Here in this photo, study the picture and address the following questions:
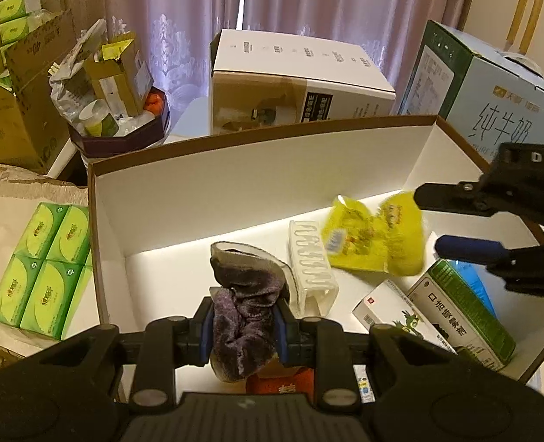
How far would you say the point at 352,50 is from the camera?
347mm

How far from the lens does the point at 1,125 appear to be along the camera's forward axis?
0.615 m

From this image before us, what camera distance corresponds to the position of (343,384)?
0.066m

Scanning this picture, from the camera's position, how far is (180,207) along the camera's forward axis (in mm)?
262

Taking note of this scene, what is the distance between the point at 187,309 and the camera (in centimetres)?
26.0

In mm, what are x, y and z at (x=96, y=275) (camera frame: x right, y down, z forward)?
(-92, 29, 152)

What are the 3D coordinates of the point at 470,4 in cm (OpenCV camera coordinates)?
(75.5, -79.4, 82.8)

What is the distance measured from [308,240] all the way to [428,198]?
115 mm

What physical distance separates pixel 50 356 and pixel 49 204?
603 mm

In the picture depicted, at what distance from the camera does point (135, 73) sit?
74.3 cm

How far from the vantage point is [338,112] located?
30.5cm

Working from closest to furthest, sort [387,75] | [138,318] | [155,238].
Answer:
[138,318], [155,238], [387,75]

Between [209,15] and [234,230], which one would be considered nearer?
[234,230]

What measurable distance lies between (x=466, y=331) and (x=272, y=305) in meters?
0.196

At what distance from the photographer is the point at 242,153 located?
0.246 metres

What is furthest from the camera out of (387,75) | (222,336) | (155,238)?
(387,75)

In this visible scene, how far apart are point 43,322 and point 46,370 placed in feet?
1.484

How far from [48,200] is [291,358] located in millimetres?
772

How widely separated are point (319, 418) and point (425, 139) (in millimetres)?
343

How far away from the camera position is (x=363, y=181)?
0.342 m

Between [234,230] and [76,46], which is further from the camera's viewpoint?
[76,46]

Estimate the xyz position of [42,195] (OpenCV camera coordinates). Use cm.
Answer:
(-56.3, -6.6, 65.3)
